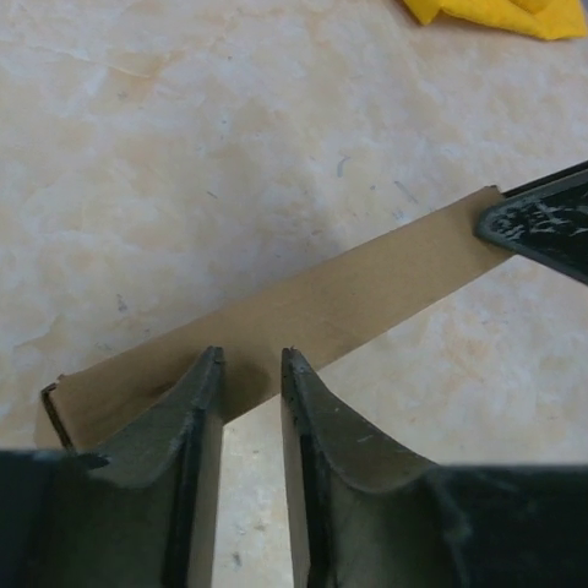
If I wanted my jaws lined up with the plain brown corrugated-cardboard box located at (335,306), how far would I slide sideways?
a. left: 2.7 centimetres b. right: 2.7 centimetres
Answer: b
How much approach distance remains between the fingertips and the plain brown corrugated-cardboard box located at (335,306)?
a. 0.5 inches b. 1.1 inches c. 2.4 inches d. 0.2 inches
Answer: b
